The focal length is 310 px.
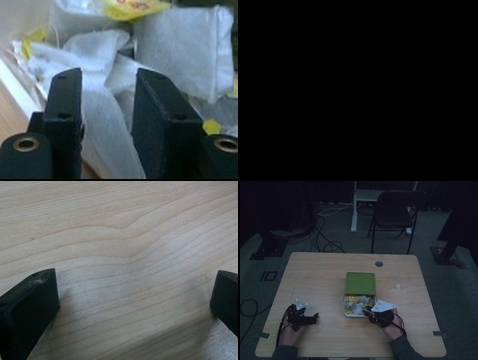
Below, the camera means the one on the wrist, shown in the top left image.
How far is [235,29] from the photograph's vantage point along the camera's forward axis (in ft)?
0.574

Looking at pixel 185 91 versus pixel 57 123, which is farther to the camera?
pixel 185 91

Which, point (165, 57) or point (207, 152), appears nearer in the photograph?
point (207, 152)

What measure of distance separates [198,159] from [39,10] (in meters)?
0.135

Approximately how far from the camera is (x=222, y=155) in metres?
0.072

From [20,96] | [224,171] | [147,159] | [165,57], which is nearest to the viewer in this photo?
[224,171]

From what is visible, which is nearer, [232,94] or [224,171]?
[224,171]

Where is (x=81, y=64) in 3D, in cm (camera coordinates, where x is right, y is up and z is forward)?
(-1.7, 1.1, 13.9)

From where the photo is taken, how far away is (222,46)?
5.24 inches

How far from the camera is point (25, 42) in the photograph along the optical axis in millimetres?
171

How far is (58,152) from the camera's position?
7.5 cm

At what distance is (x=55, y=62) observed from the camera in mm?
140

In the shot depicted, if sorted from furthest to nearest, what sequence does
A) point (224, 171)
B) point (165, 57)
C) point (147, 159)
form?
point (165, 57) → point (147, 159) → point (224, 171)

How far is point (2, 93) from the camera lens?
7.86 inches

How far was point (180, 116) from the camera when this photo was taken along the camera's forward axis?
0.079 metres

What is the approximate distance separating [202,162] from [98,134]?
4.1cm

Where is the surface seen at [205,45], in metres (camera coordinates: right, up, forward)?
(0.035, 0.018, 0.134)

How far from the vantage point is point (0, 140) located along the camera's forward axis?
180 millimetres

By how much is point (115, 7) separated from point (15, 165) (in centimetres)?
12.3

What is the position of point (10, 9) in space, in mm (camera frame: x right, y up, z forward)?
(-59, 43, 163)

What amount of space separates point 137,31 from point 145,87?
7.8 centimetres
